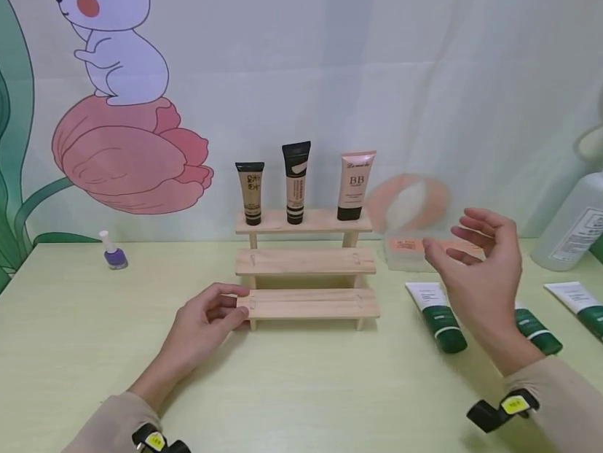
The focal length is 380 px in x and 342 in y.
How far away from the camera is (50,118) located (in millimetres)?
494

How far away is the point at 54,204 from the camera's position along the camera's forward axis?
0.611 m

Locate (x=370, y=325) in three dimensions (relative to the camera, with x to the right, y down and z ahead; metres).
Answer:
(0.100, 0.159, 0.557)

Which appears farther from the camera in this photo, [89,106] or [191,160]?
[191,160]

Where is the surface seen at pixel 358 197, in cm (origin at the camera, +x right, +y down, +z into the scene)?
(8.0, -4.6, 54.5)

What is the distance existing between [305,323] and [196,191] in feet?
0.955

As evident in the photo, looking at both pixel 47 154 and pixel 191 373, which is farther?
pixel 47 154

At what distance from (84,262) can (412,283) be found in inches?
22.49

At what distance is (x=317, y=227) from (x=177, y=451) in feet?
1.169

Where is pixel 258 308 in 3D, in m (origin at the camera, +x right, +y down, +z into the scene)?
(-0.061, 0.129, 0.528)

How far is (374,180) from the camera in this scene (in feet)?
2.041

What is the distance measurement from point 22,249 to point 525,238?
0.906 m

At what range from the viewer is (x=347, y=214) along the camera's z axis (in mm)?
570

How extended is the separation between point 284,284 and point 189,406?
27.5cm

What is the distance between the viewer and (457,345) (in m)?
0.520

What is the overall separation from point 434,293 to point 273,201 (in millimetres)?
290

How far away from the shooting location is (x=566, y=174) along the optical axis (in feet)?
2.083

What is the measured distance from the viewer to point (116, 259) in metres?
0.623

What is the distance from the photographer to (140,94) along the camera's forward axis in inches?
19.13

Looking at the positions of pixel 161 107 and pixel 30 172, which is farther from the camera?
pixel 30 172

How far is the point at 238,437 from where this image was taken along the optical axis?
16.55 inches
